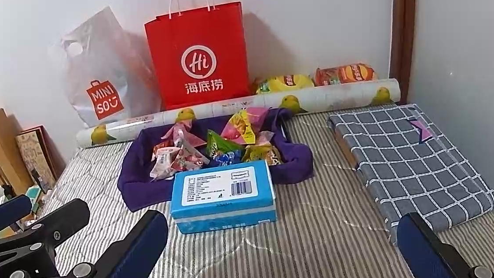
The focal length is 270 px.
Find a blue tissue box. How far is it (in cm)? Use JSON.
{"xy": [229, 196], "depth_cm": 37.8}
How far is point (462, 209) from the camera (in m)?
0.35
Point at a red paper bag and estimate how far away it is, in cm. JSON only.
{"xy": [198, 46], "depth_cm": 57.8}
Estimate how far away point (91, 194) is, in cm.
46.0
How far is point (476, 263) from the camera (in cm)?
29.3
